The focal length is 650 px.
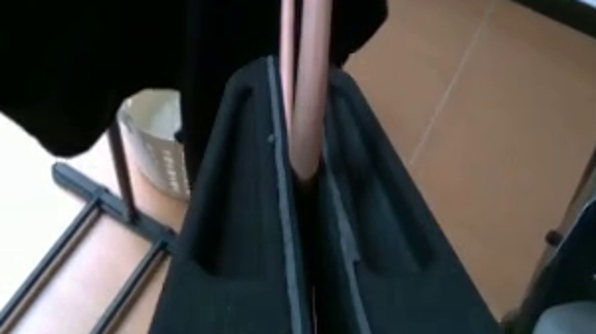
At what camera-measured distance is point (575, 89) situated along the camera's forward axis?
1.569m

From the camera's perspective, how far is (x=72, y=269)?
125.5 cm

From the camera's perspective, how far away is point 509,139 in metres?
1.486

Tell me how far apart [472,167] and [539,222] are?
0.175 m

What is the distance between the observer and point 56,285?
1237mm

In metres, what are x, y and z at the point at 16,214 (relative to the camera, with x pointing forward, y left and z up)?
(1.287, 0.583, -0.098)

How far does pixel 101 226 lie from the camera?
1.304m

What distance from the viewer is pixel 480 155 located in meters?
1.460

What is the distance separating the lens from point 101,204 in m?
1.316

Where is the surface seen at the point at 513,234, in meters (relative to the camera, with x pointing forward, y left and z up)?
(1.383, -0.440, -0.136)

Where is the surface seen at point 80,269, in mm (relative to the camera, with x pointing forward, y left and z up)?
(1258, 435, -203)

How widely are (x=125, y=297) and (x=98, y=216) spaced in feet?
0.607

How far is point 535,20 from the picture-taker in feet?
5.448

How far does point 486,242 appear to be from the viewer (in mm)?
1371
